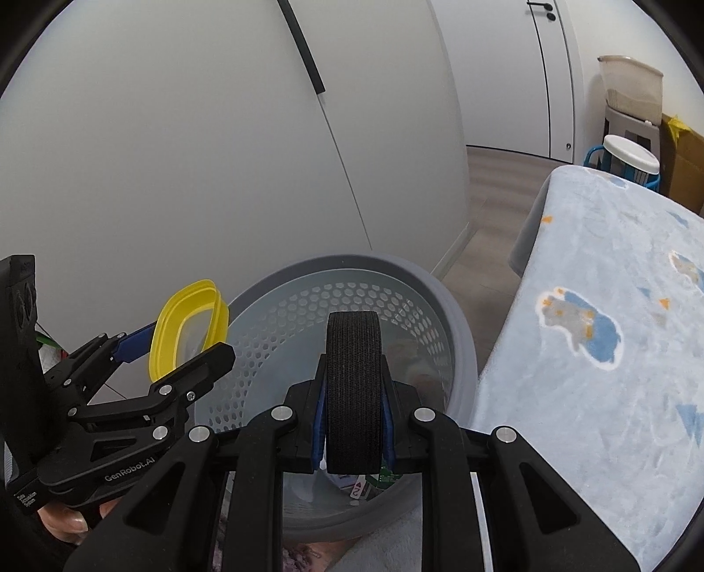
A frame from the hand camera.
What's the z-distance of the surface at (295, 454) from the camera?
6.4cm.
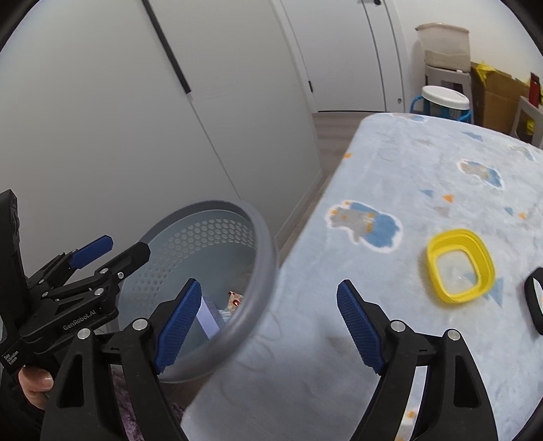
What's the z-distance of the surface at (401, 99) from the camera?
123.4cm.
